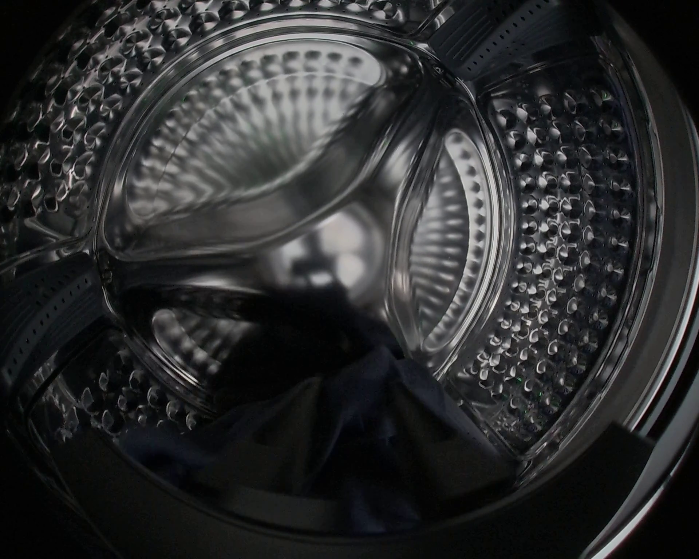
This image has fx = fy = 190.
Input: Which is more close to camera, the point at 501,395 or the point at 442,121?
Output: the point at 442,121
Input: Checking: how far is the point at 490,388 from my camera right now? (Unit: m) Round it.
Output: 0.20 m
Input: Say how far the point at 501,395 is from the point at 501,375. (Unit: m) Round it.
Output: 0.03 m
